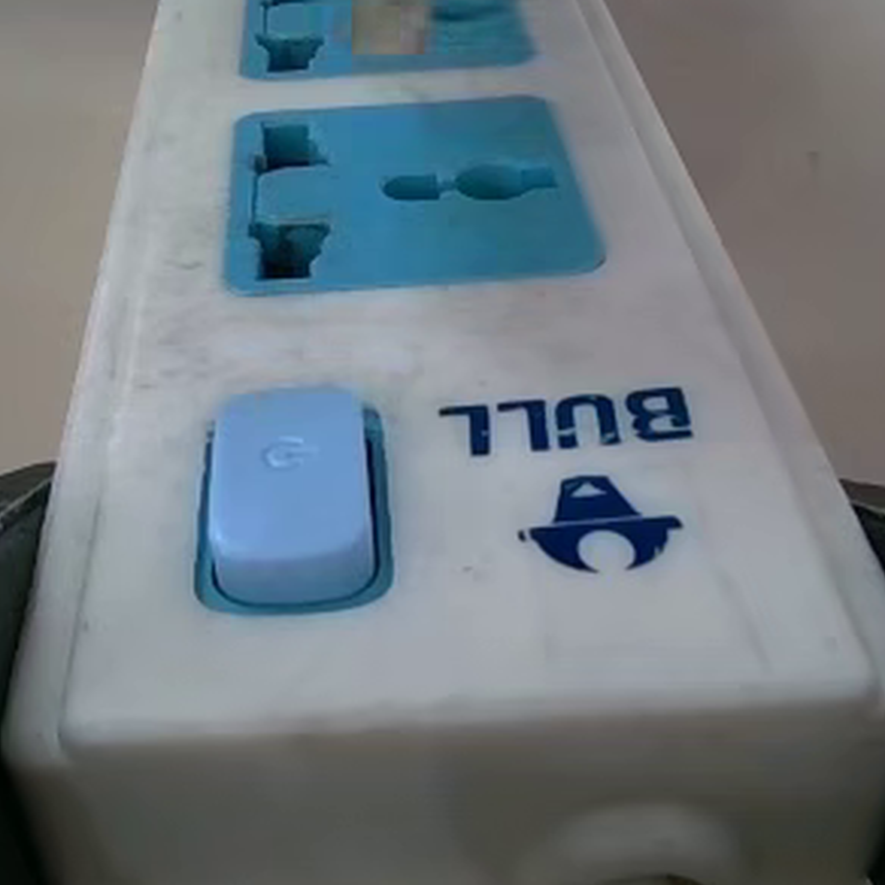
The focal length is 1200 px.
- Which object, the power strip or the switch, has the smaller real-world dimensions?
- The switch.
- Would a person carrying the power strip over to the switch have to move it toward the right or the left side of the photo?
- Left.
